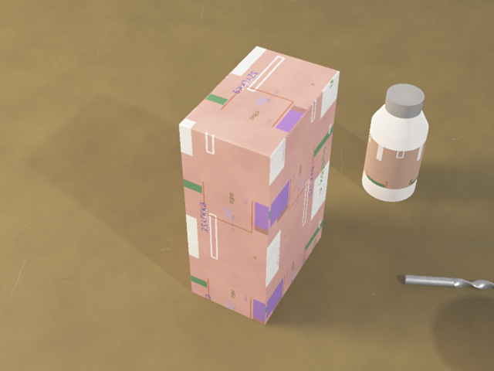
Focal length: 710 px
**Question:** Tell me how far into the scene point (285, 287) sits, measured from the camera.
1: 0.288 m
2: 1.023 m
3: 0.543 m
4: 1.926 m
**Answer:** 3

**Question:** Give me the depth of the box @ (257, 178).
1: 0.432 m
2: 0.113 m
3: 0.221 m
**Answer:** 1

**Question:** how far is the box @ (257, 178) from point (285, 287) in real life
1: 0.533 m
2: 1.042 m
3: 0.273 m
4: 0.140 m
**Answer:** 4

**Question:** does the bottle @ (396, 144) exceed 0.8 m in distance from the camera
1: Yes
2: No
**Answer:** 2

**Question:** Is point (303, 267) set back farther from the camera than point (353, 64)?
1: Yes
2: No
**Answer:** 2

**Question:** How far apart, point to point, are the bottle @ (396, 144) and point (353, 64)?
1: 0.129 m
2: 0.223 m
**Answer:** 2

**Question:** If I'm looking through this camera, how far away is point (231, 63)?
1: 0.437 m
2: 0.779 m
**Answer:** 2

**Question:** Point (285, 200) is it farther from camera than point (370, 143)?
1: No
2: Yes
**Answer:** 1

